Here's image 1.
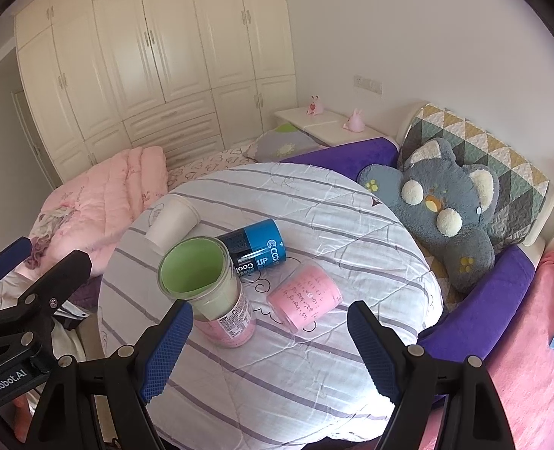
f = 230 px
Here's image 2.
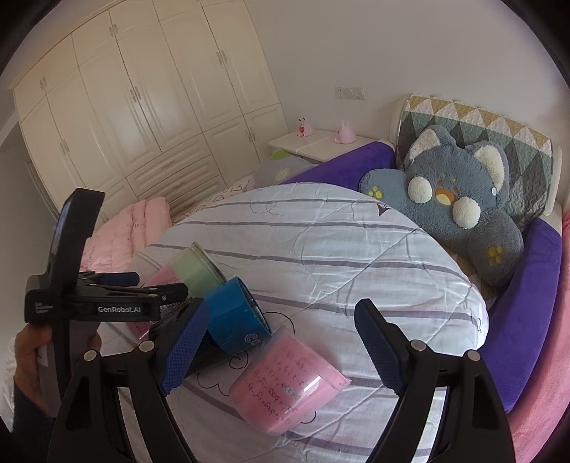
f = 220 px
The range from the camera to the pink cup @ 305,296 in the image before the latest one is 0.24 m.
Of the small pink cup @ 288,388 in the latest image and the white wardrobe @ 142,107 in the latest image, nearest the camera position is the small pink cup.
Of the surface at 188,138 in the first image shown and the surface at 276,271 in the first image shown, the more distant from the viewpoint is the surface at 188,138 in the first image shown.
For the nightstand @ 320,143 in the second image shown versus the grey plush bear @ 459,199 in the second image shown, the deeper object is the nightstand.
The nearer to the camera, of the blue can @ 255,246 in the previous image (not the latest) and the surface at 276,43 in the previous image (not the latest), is the blue can @ 255,246 in the previous image (not the latest).
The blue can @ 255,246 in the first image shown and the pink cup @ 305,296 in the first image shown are 0.10 m apart.
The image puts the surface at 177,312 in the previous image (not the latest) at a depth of 0.09 m.
